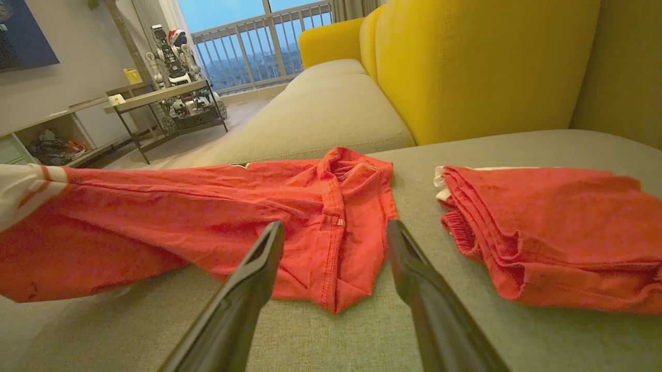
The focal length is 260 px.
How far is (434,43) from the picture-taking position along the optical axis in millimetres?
493

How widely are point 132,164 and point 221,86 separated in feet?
7.478

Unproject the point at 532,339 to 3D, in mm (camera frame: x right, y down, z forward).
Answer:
(128, 85, 158)

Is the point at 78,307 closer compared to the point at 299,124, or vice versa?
the point at 78,307

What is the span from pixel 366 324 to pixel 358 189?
0.497ft

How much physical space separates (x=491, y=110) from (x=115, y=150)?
3325mm

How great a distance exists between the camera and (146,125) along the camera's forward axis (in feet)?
9.620

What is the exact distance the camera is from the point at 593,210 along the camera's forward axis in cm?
18.0

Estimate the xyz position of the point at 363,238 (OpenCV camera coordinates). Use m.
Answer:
(0.030, 0.030, 0.237)

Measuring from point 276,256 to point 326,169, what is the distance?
250mm

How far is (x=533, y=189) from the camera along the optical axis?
200 millimetres

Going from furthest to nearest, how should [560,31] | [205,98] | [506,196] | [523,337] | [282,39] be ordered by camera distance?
[282,39] > [205,98] > [560,31] > [506,196] > [523,337]

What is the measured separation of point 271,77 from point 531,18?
384.7 centimetres

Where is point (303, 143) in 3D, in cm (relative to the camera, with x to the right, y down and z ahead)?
(-7.2, -16.1, 64.7)

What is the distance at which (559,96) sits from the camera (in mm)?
495

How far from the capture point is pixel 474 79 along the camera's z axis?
1.609 ft

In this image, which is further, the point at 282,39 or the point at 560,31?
the point at 282,39

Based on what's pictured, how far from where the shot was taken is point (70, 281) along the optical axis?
0.642 feet

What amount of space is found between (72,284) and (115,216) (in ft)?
0.205

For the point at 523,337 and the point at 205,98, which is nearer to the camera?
the point at 523,337

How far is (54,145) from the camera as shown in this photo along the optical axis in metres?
1.961

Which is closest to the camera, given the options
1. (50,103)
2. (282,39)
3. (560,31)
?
(560,31)

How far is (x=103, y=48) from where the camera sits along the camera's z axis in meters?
2.599
